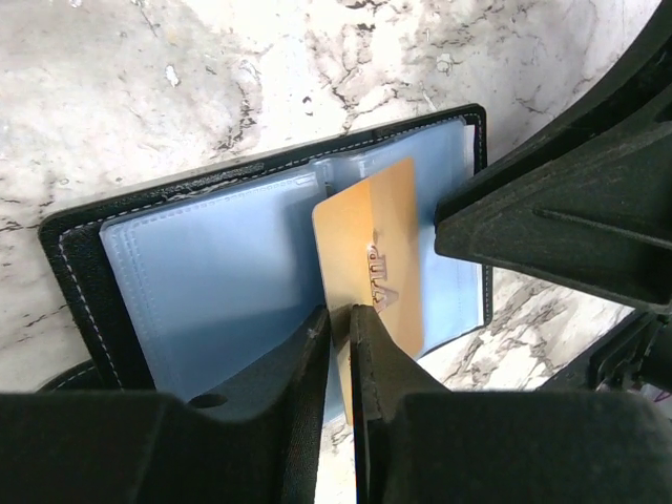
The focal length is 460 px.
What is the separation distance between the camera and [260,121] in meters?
0.13

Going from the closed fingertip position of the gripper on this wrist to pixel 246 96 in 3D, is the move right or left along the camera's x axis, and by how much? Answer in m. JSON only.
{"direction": "left", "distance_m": 0.027}

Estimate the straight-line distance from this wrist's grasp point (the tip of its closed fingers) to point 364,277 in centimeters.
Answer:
1.5

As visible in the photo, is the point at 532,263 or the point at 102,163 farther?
the point at 532,263

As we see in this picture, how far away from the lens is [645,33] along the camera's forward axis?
0.492ft

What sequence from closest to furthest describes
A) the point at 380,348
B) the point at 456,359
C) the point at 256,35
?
the point at 380,348
the point at 256,35
the point at 456,359

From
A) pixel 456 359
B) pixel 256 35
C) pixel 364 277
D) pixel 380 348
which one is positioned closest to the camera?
pixel 380 348

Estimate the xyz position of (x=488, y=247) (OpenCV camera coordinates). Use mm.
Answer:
(54, -2, 156)

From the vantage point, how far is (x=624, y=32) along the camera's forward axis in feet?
0.77

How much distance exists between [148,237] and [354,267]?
0.06 metres

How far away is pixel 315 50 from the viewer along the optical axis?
0.14m

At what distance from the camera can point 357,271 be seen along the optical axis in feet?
0.49

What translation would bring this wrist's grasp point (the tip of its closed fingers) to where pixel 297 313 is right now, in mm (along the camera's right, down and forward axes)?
(-14, 0, 1)

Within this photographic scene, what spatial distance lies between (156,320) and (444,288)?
117 millimetres

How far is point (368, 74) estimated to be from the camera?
150 mm

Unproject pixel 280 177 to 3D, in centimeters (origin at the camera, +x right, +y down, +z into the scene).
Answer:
(-1.6, -2.2, 13.5)

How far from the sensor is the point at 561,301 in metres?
0.29

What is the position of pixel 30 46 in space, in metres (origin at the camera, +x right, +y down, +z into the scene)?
(-0.064, -0.043, 0.100)

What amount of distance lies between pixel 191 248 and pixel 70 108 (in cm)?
4.2

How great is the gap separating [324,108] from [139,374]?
0.313 feet

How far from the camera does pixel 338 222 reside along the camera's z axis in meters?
0.14

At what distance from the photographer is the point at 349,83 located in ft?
0.48

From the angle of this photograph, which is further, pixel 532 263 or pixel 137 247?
pixel 532 263

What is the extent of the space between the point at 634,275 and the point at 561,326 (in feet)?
0.53

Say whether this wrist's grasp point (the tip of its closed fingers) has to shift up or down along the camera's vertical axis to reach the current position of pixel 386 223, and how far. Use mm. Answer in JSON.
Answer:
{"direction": "up", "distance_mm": 30}

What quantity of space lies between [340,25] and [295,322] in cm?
9.4

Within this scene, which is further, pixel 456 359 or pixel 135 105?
pixel 456 359
